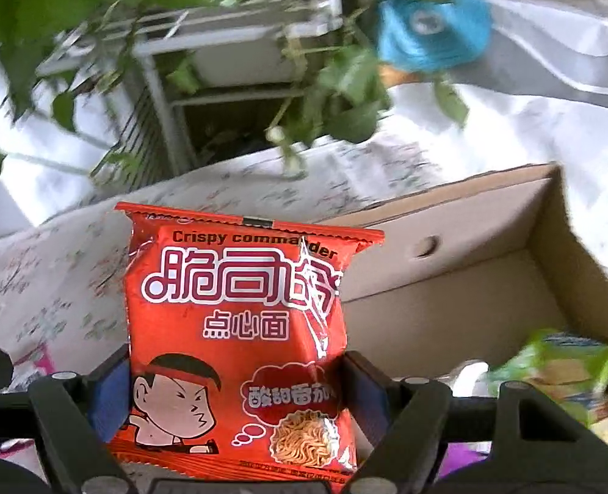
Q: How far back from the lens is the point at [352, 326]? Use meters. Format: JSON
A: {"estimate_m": 0.29}
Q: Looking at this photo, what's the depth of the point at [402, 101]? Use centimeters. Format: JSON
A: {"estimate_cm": 44}
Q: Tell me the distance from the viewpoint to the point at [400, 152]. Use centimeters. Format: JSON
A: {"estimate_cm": 43}
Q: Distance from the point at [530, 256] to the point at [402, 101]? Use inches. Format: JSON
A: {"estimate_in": 8}
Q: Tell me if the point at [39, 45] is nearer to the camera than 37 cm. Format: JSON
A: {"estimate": true}
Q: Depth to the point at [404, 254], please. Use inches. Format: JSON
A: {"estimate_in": 11}
